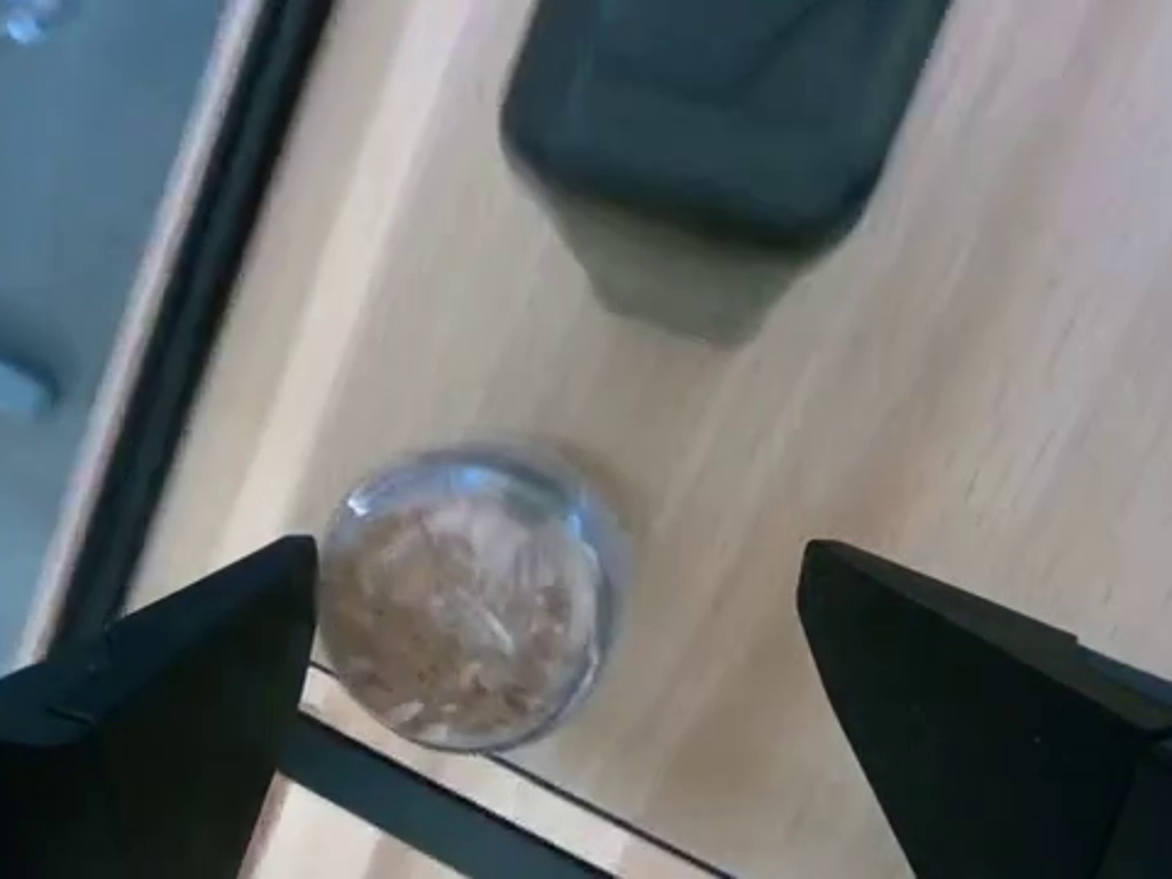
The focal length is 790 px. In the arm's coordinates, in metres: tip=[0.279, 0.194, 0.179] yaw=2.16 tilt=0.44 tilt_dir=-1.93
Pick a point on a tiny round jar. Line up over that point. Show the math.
Tiny round jar: pixel (474, 594)
Spot straight below the gripper: (556, 585)
Gap right in the image ≈ -0.008 m
Gap up in the image ≈ 0.001 m
Image right, in the arm's axes = (cos(yaw), sin(yaw)) = (cos(2.16), sin(2.16)) = (-0.556, 0.831)
Image up, in the arm's axes = (-sin(yaw), cos(yaw)) = (-0.831, -0.556)
Move = gap right × image right + gap up × image up = -0.008 × (-0.556, 0.831) + 0.001 × (-0.831, -0.556) = (0.004, -0.007) m
Target = tip + move = (0.279, 0.194) + (0.004, -0.007) = (0.283, 0.187) m
Distance to move = √(0.004² + (-0.007)²) = 0.008 m
Already lined up (within 0.02 m)? 0.008 < 0.02, so yes
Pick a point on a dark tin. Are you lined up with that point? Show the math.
Dark tin: pixel (721, 123)
Spot straight below the gripper: (556, 585)
Gap right in the image ≈ 0.021 m
Gap up in the image ≈ 0.045 m
Image right, in the arm's axes = (cos(yaw), sin(yaw)) = (cos(2.16), sin(2.16)) = (-0.556, 0.831)
Image up, in the arm's axes = (-sin(yaw), cos(yaw)) = (-0.831, -0.556)
Move = gap right × image right + gap up × image up = 0.021 × (-0.556, 0.831) + 0.045 × (-0.831, -0.556) = (-0.049, -0.008) m
Target = tip + move = (0.279, 0.194) + (-0.049, -0.008) = (0.230, 0.186) m
Distance to move = √((-0.049)² + (-0.008)²) = 0.050 m
Lined up (within 0.02 m)? 0.050 ≥ 0.02, so no
